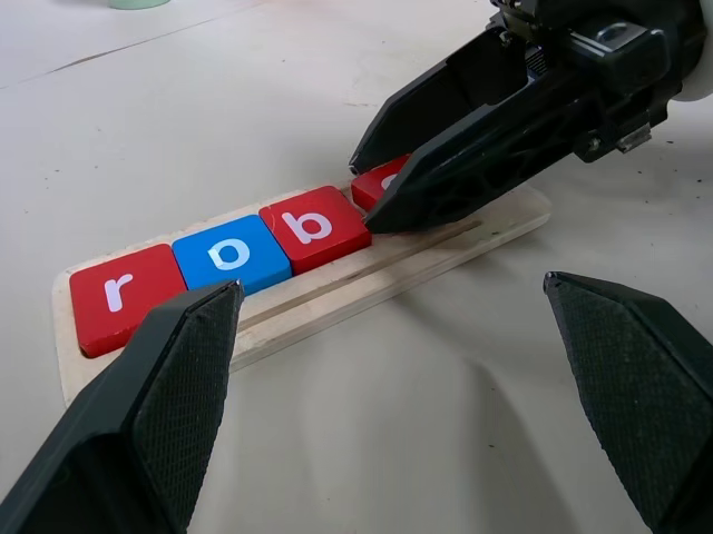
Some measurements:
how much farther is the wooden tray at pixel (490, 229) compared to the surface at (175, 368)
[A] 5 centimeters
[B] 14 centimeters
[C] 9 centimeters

C

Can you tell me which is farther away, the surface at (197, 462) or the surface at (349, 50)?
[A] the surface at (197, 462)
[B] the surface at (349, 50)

B

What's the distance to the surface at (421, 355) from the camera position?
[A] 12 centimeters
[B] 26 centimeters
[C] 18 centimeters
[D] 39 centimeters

A

